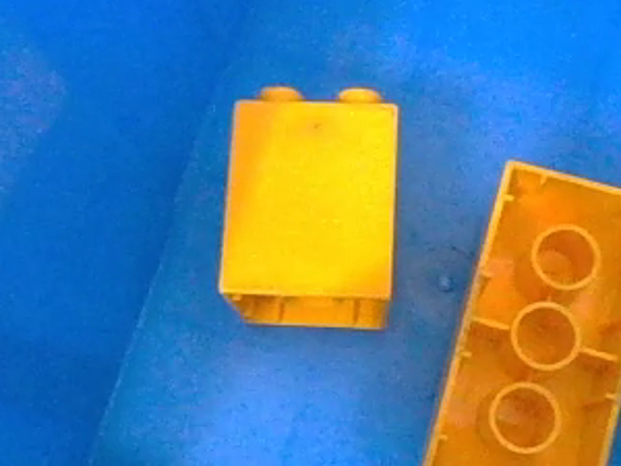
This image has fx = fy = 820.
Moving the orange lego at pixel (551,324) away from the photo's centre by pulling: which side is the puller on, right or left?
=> Right
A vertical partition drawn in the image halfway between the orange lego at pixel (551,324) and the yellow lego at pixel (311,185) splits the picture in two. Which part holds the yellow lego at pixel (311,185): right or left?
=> Left
